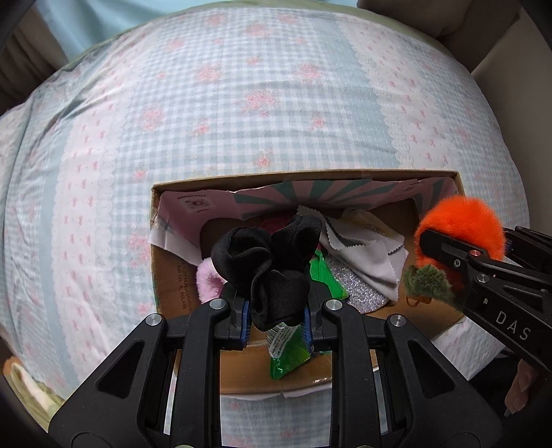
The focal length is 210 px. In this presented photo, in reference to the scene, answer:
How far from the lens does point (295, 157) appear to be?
269 mm

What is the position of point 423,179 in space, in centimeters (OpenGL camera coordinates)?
(15.3, 3.4, -18.1)

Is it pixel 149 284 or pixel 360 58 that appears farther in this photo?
pixel 360 58

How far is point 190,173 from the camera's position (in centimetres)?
25.6

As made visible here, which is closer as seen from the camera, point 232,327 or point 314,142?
point 232,327

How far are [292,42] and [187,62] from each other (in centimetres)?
20.3

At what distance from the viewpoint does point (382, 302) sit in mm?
215

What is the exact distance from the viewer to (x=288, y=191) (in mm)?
184

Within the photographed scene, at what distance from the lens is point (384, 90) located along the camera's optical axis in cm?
30.6

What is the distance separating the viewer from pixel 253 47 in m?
0.307

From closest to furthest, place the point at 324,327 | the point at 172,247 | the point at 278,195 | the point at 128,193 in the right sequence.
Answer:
the point at 324,327
the point at 172,247
the point at 278,195
the point at 128,193

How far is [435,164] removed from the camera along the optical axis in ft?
0.939

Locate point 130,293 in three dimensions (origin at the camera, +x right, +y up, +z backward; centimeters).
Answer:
(-19.2, -10.8, -21.8)

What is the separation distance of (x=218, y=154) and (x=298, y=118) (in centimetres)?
12.2

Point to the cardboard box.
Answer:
(459, 193)

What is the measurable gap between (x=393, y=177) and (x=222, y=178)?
150 millimetres

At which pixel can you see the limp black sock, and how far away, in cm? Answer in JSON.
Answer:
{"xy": [273, 262], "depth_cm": 8.7}

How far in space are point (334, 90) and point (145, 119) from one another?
0.307 meters

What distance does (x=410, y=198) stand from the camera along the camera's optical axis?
26.2 cm
